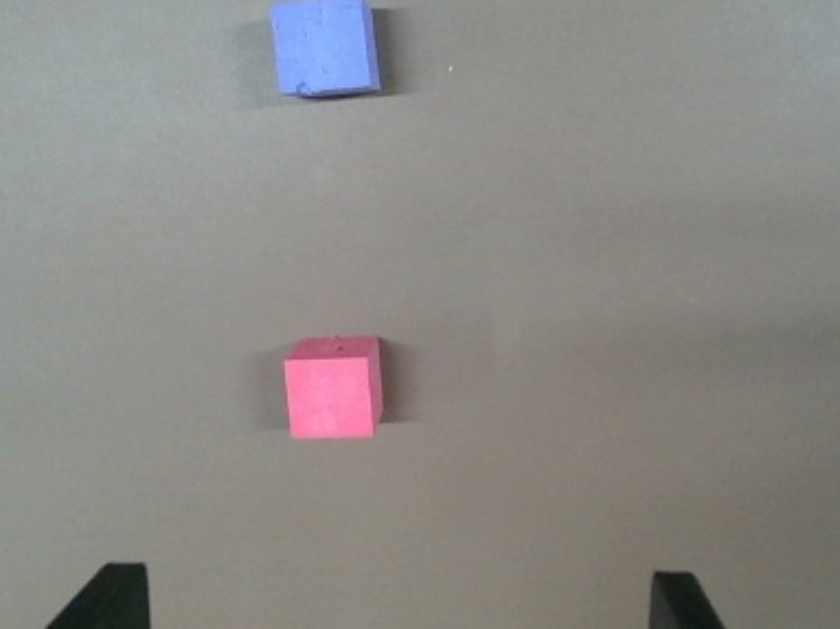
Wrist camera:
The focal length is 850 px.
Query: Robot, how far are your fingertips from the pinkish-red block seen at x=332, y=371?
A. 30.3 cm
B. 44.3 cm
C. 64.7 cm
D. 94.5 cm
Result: B.
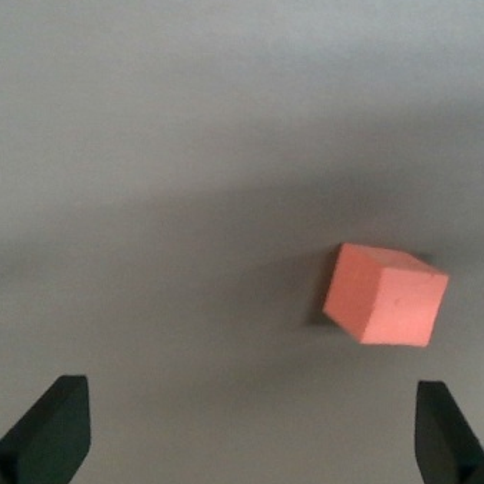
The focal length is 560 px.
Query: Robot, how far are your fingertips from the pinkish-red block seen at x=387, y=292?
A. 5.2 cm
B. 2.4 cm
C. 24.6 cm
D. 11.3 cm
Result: C.
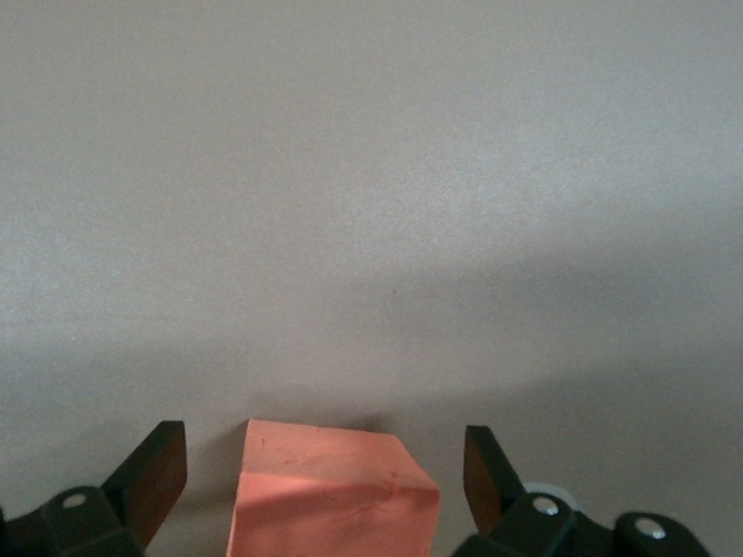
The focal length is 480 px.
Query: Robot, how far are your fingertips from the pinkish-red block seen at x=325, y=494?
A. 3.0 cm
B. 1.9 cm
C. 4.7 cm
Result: A.
